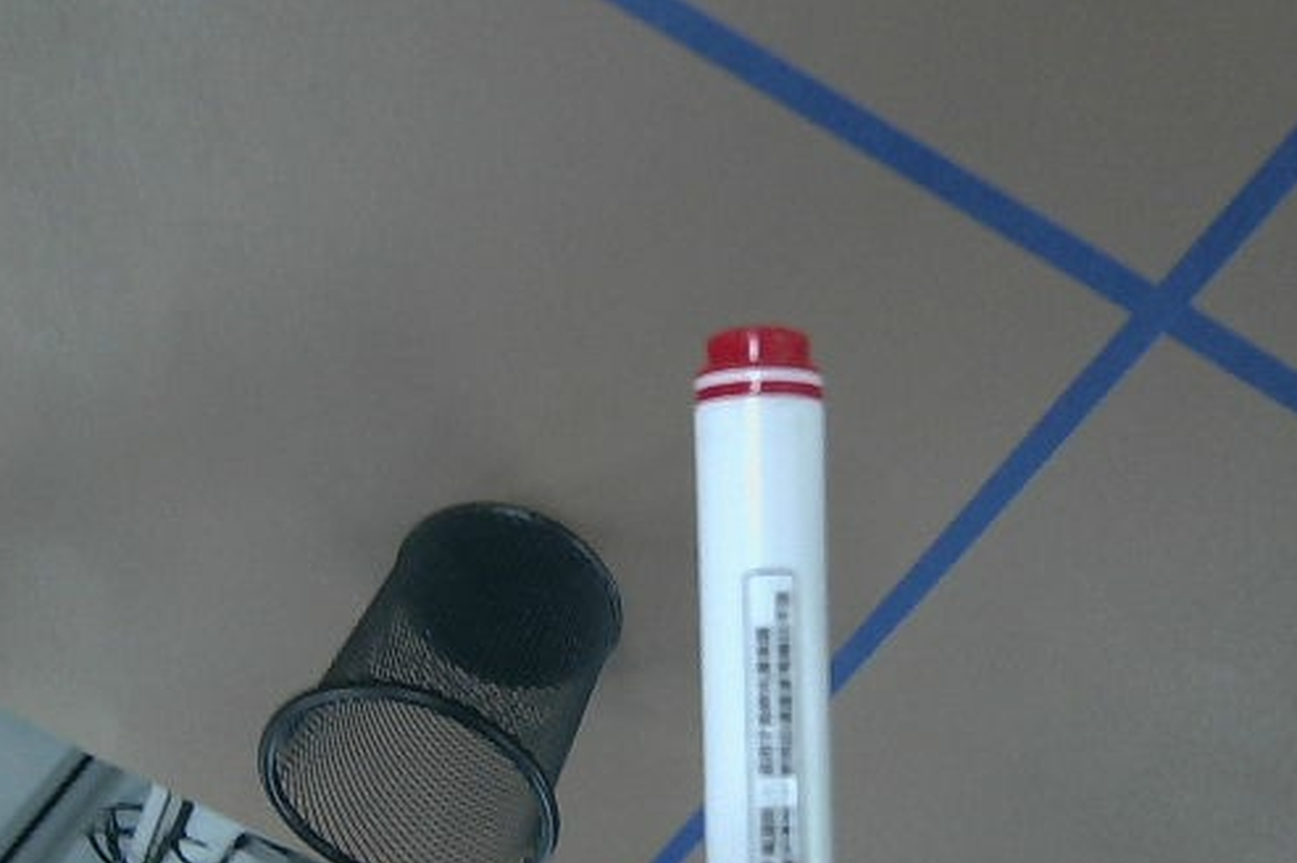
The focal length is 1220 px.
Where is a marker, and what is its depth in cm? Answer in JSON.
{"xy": [758, 380], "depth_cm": 13.1}
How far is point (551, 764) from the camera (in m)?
0.36
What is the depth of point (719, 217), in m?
0.34
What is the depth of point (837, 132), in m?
0.32
